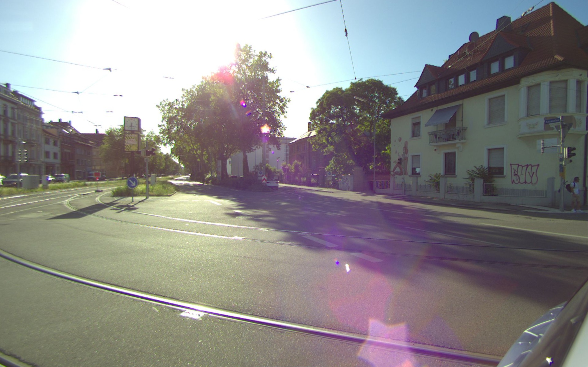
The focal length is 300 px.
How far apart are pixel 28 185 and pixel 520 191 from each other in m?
36.2

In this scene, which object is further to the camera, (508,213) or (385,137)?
(385,137)

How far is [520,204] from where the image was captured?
1645cm

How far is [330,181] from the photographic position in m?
42.1

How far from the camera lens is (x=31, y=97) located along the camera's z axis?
62.9m

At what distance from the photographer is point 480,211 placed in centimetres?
1349

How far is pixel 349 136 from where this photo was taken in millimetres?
31851

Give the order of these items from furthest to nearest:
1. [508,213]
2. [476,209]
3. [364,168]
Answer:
[364,168], [476,209], [508,213]

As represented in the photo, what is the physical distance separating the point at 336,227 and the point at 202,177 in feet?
196

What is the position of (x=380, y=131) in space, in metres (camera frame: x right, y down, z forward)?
(10.06, -5.28, 33.93)

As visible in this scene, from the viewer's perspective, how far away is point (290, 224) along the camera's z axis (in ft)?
29.3

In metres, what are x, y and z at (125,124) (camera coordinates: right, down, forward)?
(-11.55, -3.76, 21.31)

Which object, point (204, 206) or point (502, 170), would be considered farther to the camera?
point (502, 170)

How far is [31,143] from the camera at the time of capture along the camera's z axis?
61.2 m

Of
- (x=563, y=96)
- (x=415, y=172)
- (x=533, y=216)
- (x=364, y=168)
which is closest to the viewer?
(x=533, y=216)

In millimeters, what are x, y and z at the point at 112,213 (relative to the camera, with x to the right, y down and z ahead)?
(-6571, 1180, 11252)

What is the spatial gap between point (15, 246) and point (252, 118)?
114 feet

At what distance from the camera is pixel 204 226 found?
8.46 meters

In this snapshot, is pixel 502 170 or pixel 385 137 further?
pixel 385 137

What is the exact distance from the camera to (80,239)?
672 cm

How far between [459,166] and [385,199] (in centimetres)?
696

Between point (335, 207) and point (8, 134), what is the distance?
66.7 m

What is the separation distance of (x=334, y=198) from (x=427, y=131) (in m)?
11.4
